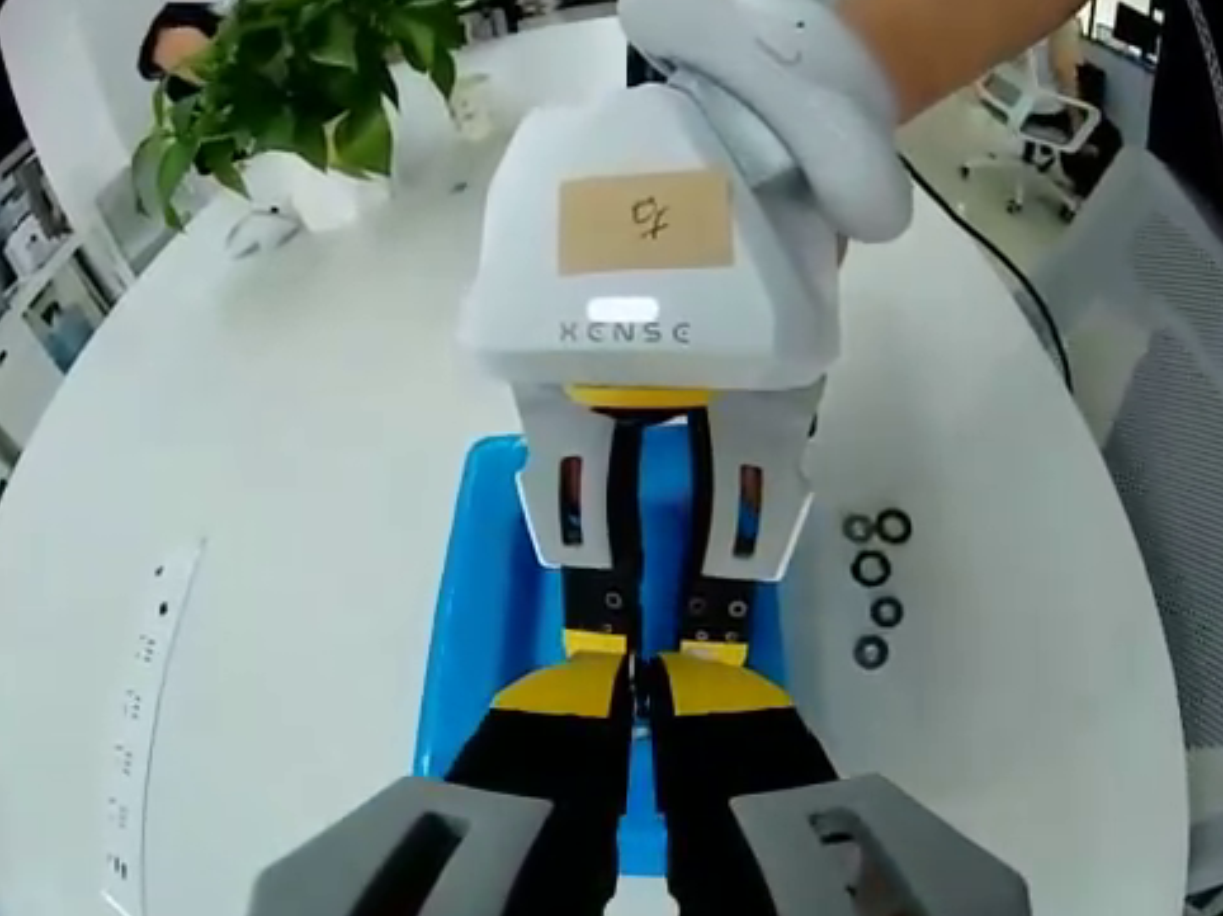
Q: Figure out whether the potted plant located at <298, 79> or the blue container is nearer the camera.
A: blue container
Q: How long is the paper sticker located at <630, 222> please (inches)? Digits only.
A: 1.0
